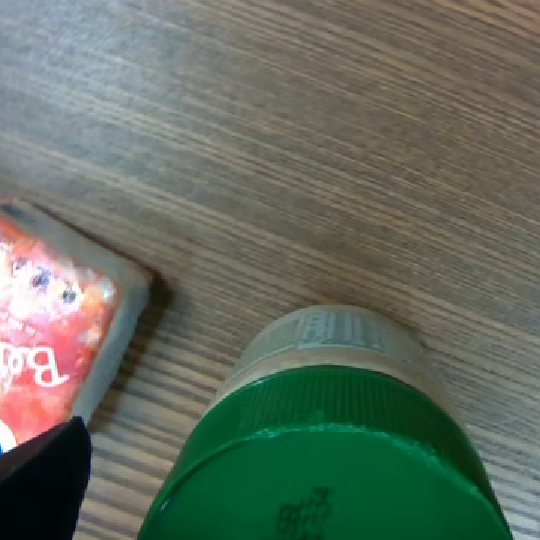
In the camera's view, should the gripper head left or right to get from the green-lidded jar to the red packet @ column 6, row 362? left
If the camera moved only as far as the red packet @ column 6, row 362 is away, would it still fall short of the green-lidded jar? no
Seen from the camera, does reaching the red packet @ column 6, row 362 from its left put the hand between the green-lidded jar and the red packet @ column 6, row 362? no
In a depth image where larger numbers mean farther from the camera, which would have the smaller value, the red packet @ column 6, row 362 or the green-lidded jar? the green-lidded jar
